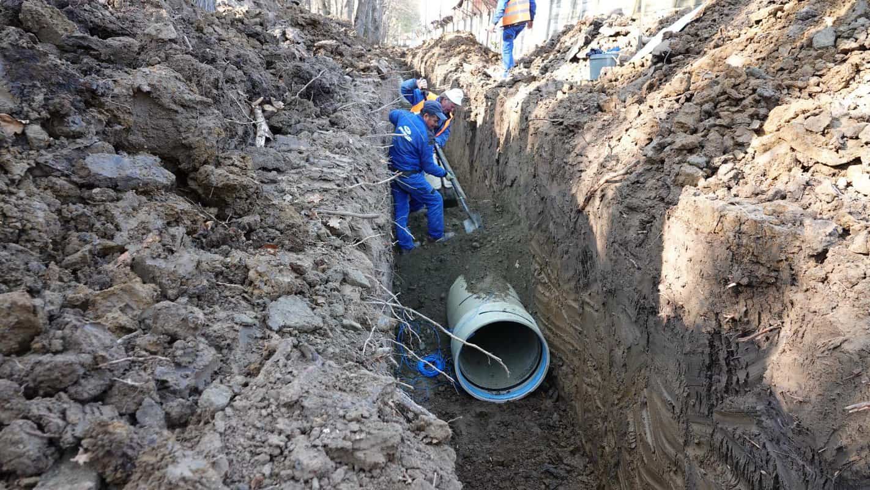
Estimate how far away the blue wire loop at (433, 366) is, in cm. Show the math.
Opposite edges: (416, 364), (447, 364)
Physical size ≈ 28.2 cm
Apparent size = 447 - 416 = 31 px
Focal length ≈ 470 px
Depth = focal length * physical size / apparent size = 470 * 28.2 / 31 = 427.5 cm
